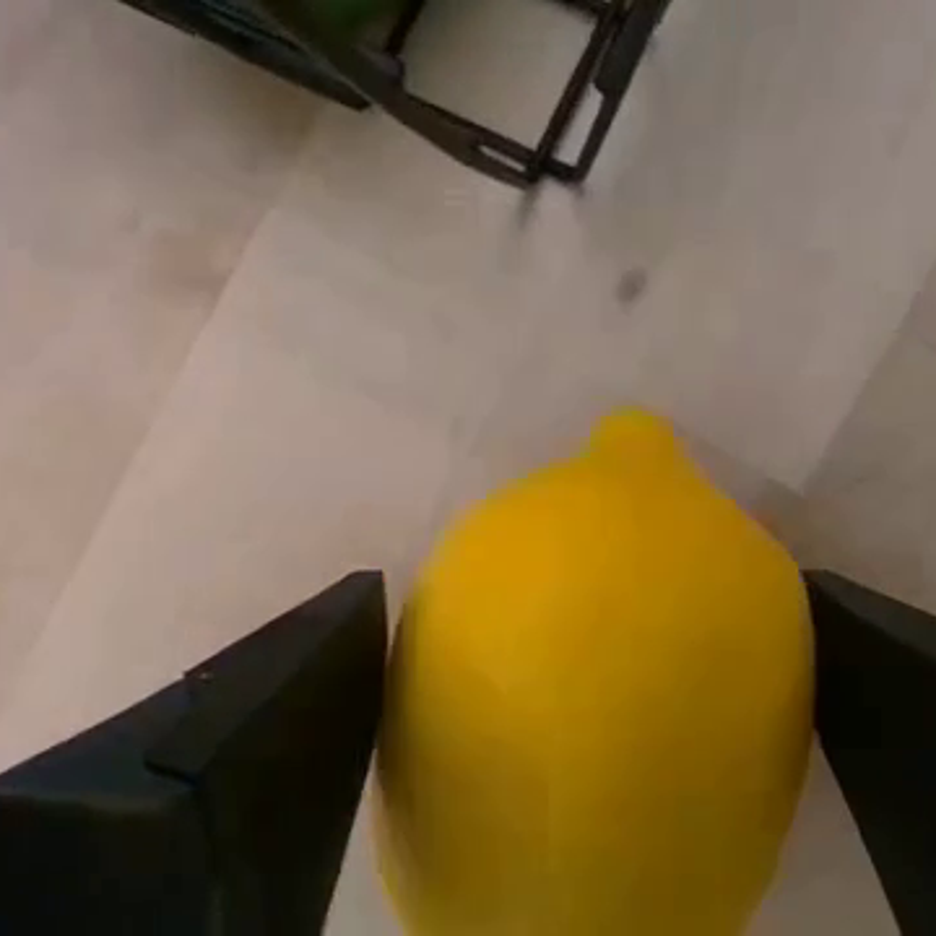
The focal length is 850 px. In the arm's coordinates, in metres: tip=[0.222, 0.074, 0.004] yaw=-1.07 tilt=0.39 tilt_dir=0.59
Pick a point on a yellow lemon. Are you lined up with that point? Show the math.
Yellow lemon: pixel (601, 648)
Spot straight below the gripper: (591, 622)
Offset right in the picture ≈ 0.000 m
Offset up in the picture ≈ 0.001 m
Picture right, in the arm's axes = (cos(yaw), sin(yaw)) = (cos(-1.07), sin(-1.07)) = (0.480, -0.877)
Picture up, in the arm's axes = (-sin(yaw), cos(yaw)) = (0.877, 0.480)
Move = offset right × picture right + offset up × picture up = 0.000 × (0.480, -0.877) + 0.001 × (0.877, 0.480) = (0.001, 0.000) m
Goal = tip + move = (0.222, 0.074) + (0.001, 0.000) = (0.223, 0.074) m
Length of the move = √(0.001² + 0.000²) = 0.001 m
Lined up (within 0.02 m)? 0.001 < 0.02, so yes
